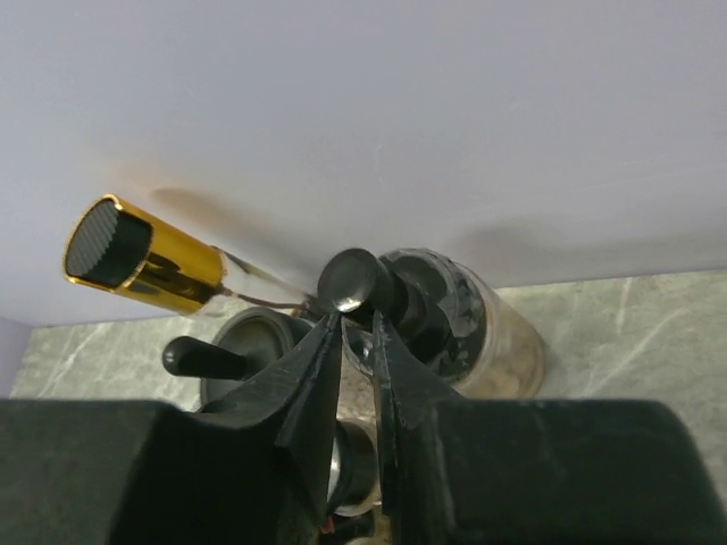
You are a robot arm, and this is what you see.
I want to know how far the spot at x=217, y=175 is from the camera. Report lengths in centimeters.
19.7 centimeters

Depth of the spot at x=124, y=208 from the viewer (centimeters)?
19.7 centimeters

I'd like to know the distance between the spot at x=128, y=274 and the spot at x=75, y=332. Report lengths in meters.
0.428 meters

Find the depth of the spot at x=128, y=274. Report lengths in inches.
7.9 inches

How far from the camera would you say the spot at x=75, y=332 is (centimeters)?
53.9 centimeters

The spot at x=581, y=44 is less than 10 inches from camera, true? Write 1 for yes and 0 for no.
1

